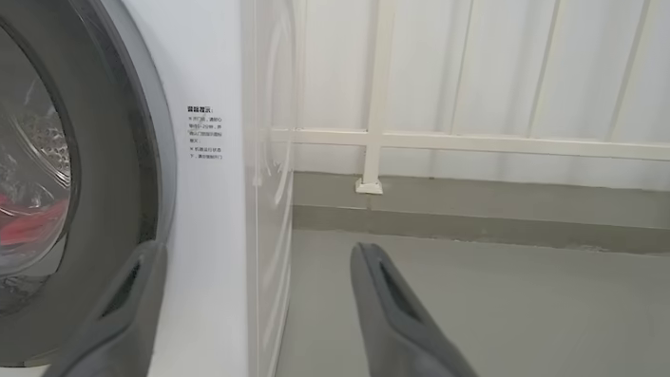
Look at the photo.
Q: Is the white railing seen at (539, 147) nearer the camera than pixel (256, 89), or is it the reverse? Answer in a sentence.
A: Between pixel (256, 89) and the white railing seen at (539, 147), the nearer to the camera turns out to be pixel (256, 89).
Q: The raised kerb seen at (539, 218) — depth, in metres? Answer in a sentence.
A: The range from the camera to the raised kerb seen at (539, 218) is 1.29 m.
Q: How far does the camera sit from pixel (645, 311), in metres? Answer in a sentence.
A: Pixel (645, 311) sits 1.02 m from the camera.
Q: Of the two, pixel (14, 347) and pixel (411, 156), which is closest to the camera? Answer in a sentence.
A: For pixel (14, 347) versus pixel (411, 156), closer to the camera is pixel (14, 347).
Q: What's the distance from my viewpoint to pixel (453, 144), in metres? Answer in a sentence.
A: In camera coordinates, pixel (453, 144) has a depth of 1.27 m.
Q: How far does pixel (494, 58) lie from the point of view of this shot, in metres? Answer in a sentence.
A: The camera is separated from pixel (494, 58) by 1.29 m.
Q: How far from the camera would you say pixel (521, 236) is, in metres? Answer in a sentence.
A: From the viewpoint of this photo, pixel (521, 236) is 1.28 m away.
